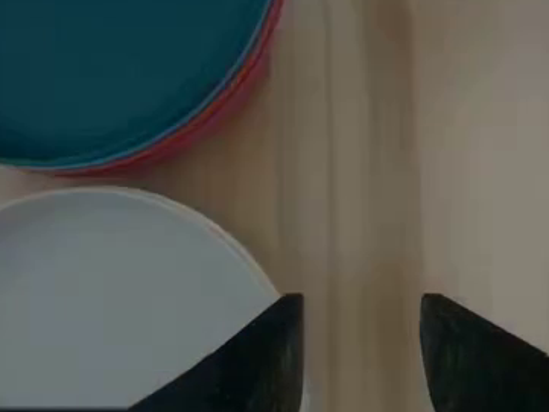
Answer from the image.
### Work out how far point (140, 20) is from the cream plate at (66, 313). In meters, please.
0.142

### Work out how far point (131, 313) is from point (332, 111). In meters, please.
0.154

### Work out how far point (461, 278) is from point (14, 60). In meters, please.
0.246

